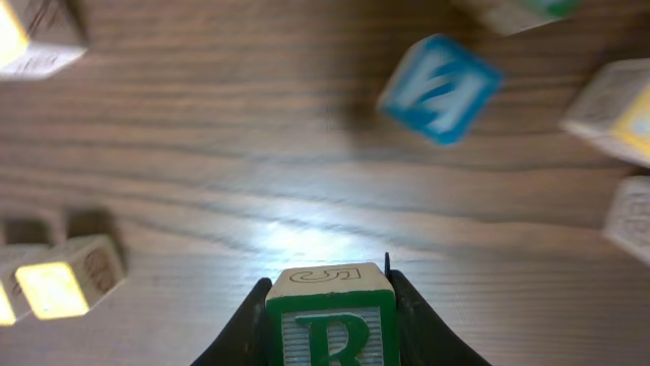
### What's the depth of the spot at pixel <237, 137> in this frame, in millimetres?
About 161 millimetres.

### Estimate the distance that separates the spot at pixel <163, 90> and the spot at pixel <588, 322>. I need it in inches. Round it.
Close to 10 inches.

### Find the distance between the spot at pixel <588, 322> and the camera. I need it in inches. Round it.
That's 7 inches.

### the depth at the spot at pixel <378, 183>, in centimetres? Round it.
I'd estimate 16 centimetres.

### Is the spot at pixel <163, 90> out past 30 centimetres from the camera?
No.

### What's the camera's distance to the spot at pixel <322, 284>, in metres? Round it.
It's 0.09 metres away.

